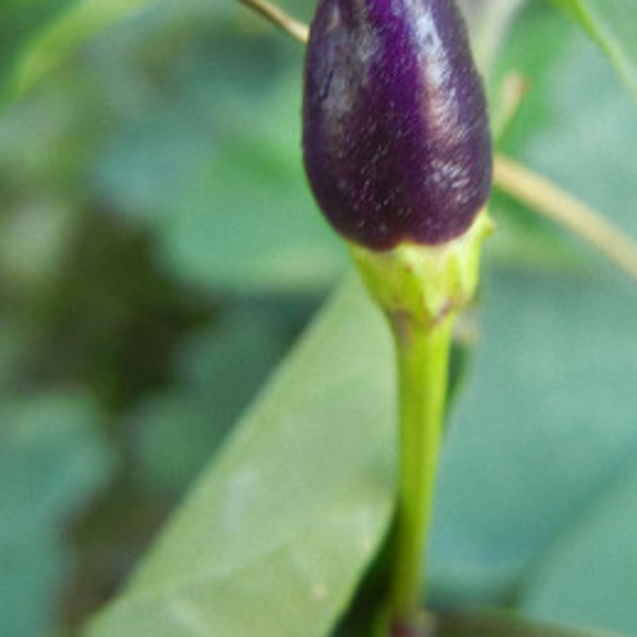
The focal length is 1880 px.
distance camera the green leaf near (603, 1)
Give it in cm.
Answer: 13.3
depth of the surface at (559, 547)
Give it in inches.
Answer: 7.6
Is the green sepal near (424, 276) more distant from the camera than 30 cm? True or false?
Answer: False.
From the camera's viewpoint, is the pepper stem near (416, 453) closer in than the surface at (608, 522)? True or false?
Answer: True.
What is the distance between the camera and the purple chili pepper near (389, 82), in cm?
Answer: 11.1
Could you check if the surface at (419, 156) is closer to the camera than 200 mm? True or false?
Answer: True.
